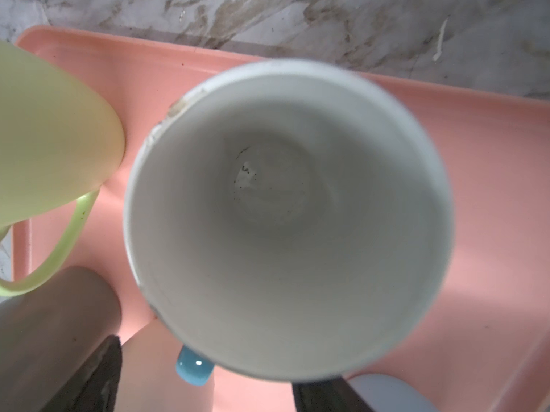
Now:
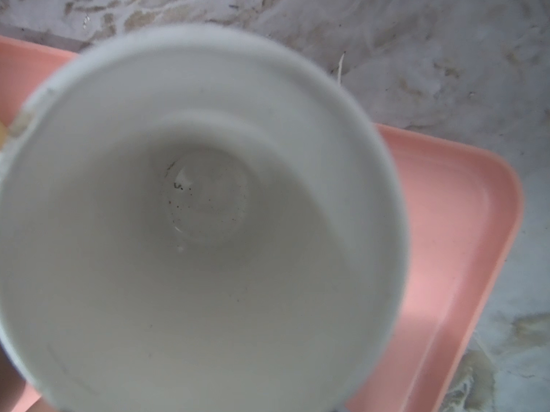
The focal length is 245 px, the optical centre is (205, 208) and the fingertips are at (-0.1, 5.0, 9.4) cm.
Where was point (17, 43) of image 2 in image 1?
[130, 40]
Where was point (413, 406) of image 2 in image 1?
[507, 407]
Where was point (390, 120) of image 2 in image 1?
[504, 88]
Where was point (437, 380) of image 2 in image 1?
[543, 386]
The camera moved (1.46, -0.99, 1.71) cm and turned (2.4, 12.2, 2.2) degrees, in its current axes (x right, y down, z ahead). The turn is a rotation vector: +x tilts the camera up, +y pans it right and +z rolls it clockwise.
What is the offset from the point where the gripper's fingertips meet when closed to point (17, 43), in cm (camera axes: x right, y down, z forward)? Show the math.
Same point in image 1: (130, 40)
Lens distortion: small
Corrected for the turn = (130, 40) rotated by (-2.4, -12.2, -2.2) degrees = (64, 44)
Disparity in x = 64 - 17 = 47 px
Pixels from centre = 64 - 205 = -141 px
Depth = (focal length × move right - pixels from centre × move ahead) / disparity = (245 × 1.46 - (-141) × 1.71) / 47 = (357.7 - (-241.11)) / 47 = 598.81 / 47 = 12.7 cm
Right of the camera ≈ -9.8 cm
Down from the camera ≈ -8.0 cm
From the fingertips = (right, down, depth) - fingertips = (-9.8, -8.0, 12.7) - (-0.1, 5.0, 9.4) = (-9.7, -13.0, 3.3) cm
Would the fingertips close on that exact spot? no
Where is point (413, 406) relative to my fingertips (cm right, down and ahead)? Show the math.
Same point in image 1: (507, 407)
Lens distortion: small
Corrected for the turn = (507, 407) rotated by (-2.4, -12.2, -2.2) degrees = (414, 373)
Disparity in y = 373 - 406 = -33 px
Pixels from centre = 373 - 208 = 165 px
Depth = (focal length × move down - pixels from centre × move ahead) / disparity = (245 × (-0.99) - 165 × 1.71) / (-33) = (-242.55 - 282.15) / (-33) = -524.7 / (-33) = 15.9 cm
Right of the camera ≈ 13.6 cm
Down from the camera ≈ 12.1 cm
From the fingertips = (right, down, depth) - fingertips = (13.6, 12.1, 15.9) - (-0.1, 5.0, 9.4) = (13.7, 7.1, 6.5) cm
Would the fingertips close on that exact spot? no
